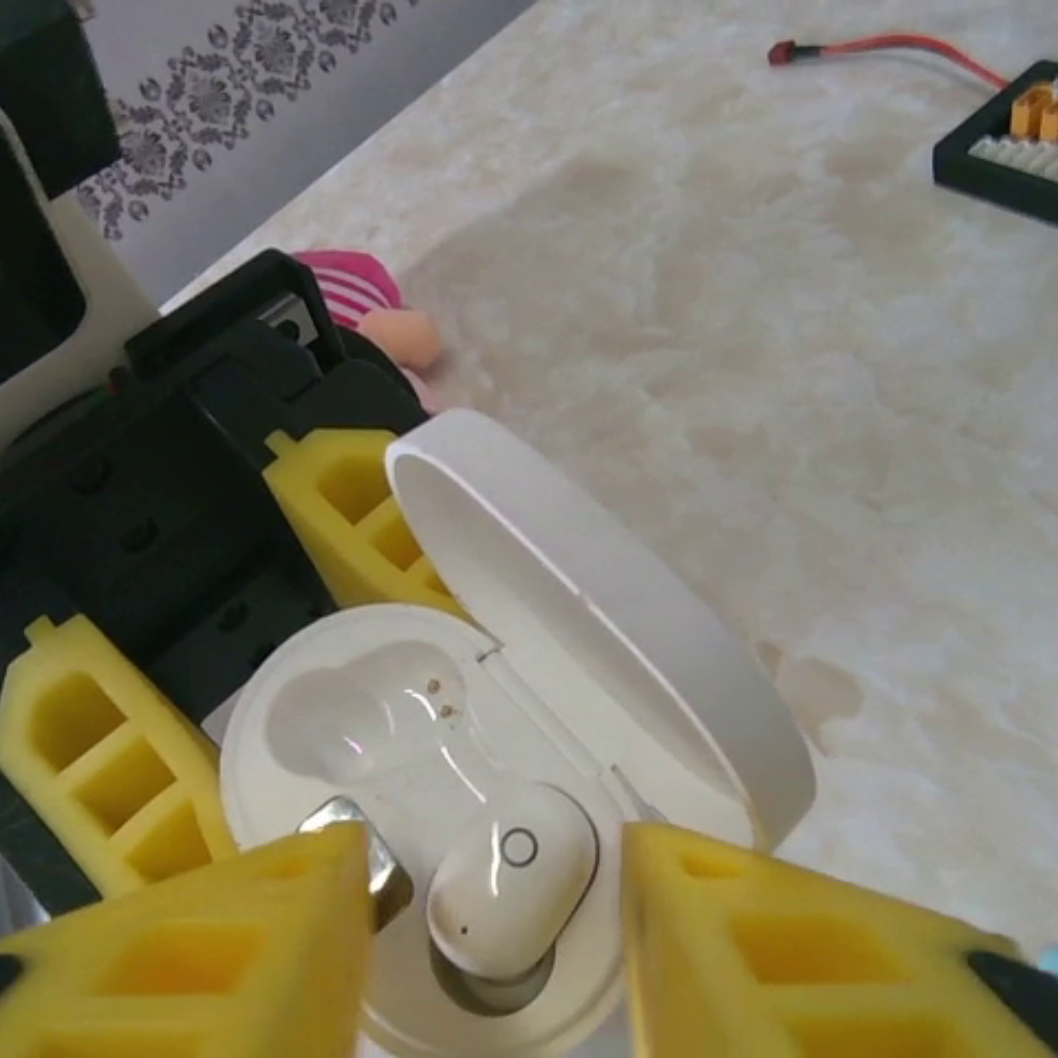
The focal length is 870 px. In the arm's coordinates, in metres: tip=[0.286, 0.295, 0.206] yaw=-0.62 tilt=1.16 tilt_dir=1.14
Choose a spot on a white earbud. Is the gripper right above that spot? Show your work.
White earbud: pixel (508, 887)
Going straight down, the gripper lands at: (497, 865)
Offset right in the picture ≈ 0.002 m
Offset up in the picture ≈ -0.002 m
Picture right, in the arm's axes = (cos(yaw), sin(yaw)) = (cos(-0.62), sin(-0.62)) = (0.814, -0.581)
Picture up, in the arm's axes = (-sin(yaw), cos(yaw)) = (0.581, 0.814)
Move = offset right * picture right + offset up * picture up = 0.002 * (0.814, -0.581) + (-0.002) * (0.581, 0.814) = (0.000, -0.003) m
Target = tip + move = (0.286, 0.295) + (0.000, -0.003) = (0.286, 0.292) m
Distance to move = sqrt(0.000^2 + (-0.003)^2) = 0.003 m
Lined up (within 0.02 m)? 0.003 < 0.02, so yes
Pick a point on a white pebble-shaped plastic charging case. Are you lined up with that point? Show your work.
White pebble-shaped plastic charging case: pixel (596, 677)
Going straight down, the gripper lands at: (497, 865)
Offset right in the picture ≈ 0.012 m
Offset up in the picture ≈ 0.021 m
Picture right, in the arm's axes = (cos(yaw), sin(yaw)) = (cos(-0.62), sin(-0.62)) = (0.814, -0.581)
Picture up, in the arm's axes = (-sin(yaw), cos(yaw)) = (0.581, 0.814)
Move = offset right * picture right + offset up * picture up = 0.012 * (0.814, -0.581) + 0.021 * (0.581, 0.814) = (0.022, 0.010) m
Target = tip + move = (0.286, 0.295) + (0.022, 0.010) = (0.308, 0.305) m
Distance to move = sqrt(0.022^2 + 0.010^2) = 0.024 m
Lined up (within 0.02 m)? 0.024 >= 0.02, so no
